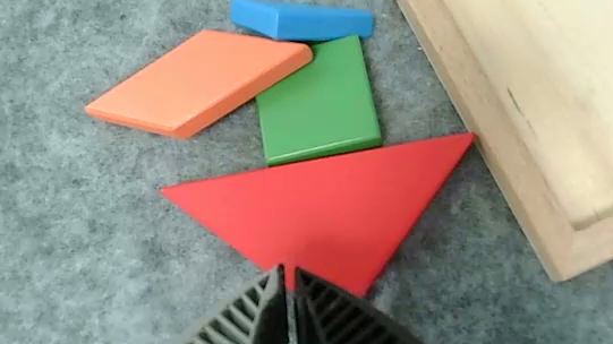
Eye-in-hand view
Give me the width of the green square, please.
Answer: approximately 3.6 centimeters
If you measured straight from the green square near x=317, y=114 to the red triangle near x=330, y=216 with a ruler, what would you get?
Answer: approximately 3.4 centimeters
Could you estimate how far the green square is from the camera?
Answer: approximately 16.0 centimeters
